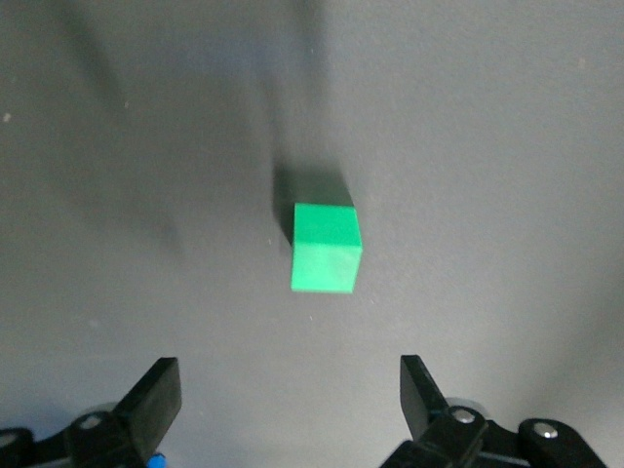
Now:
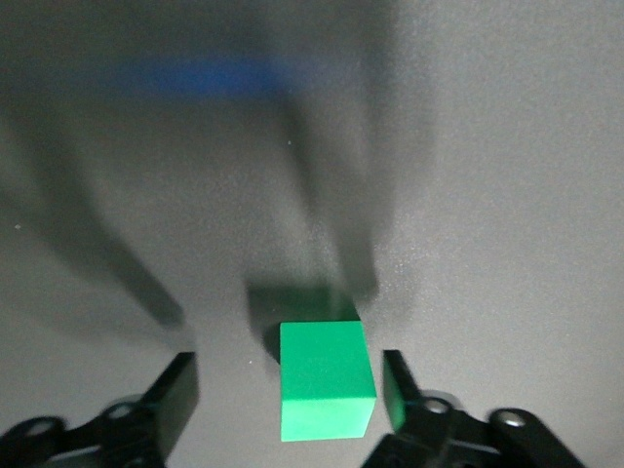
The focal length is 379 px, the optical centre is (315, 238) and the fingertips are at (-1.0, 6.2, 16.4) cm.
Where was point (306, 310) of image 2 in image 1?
[314, 194]
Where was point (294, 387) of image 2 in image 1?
[303, 236]
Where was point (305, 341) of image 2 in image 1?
[313, 214]
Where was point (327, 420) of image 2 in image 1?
[325, 265]
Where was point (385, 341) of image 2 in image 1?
[371, 228]
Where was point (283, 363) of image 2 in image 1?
[296, 225]
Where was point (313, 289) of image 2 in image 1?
[320, 173]
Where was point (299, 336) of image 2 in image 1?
[309, 211]
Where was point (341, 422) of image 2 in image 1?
[337, 272]
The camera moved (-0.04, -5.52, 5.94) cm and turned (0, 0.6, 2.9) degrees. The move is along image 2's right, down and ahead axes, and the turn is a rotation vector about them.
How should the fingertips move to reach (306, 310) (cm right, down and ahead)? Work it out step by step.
In image 1: (314, 194)
Lens distortion: small
Without the rotation = (314, 194) rotated by (0, -0.6, -2.9) degrees = (308, 194)
Parallax in y = 194 − 310 = -116 px
Pixels from centre = 194 − 238 = -44 px
Depth = (focal length × move down − pixels from centre × move ahead) ÷ parallax = (379 × (-5.52) − (-44) × 5.94) ÷ (-116) = (-2092.08 − (-261.36)) ÷ (-116) = -1830.72 ÷ (-116) = 15.8 cm
Right of the camera = (x − centre x) × depth ÷ focal length = (306 − 315) × 15.8 ÷ 379 = -0.4 cm
Down from the camera = (y − centre y) × depth ÷ focal length = (310 − 238) × 15.8 ÷ 379 = 3.0 cm
Offset = (right, down, depth) − fingertips = (-0.4, 3.0, 15.8) − (-1.0, 6.2, 16.4) = (0.6, -3.2, -0.6) cm
Between the fingers? no
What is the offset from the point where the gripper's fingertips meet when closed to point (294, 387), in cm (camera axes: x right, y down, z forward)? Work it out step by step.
In image 1: (303, 236)
Lens distortion: small
Without the rotation = (303, 236) rotated by (0, -0.6, -2.9) degrees = (299, 237)
Parallax in y = 237 − 387 = -150 px
Pixels from centre = 237 − 238 = -1 px
Depth = (focal length × move down − pixels from centre × move ahead) ÷ parallax = (379 × (-5.52) − (-1) × 5.94) ÷ (-150) = (-2092.08 − (-5.94)) ÷ (-150) = -2086.14 ÷ (-150) = 13.9 cm
Right of the camera = (x − centre x) × depth ÷ focal length = (294 − 315) × 13.9 ÷ 379 = -0.8 cm
Down from the camera = (y − centre y) × depth ÷ focal length = (387 − 238) × 13.9 ÷ 379 = 5.5 cm
Offset = (right, down, depth) − fingertips = (-0.8, 5.5, 13.9) − (-1.0, 6.2, 16.4) = (0.2, -0.7, -2.5) cm
Between the fingers? yes
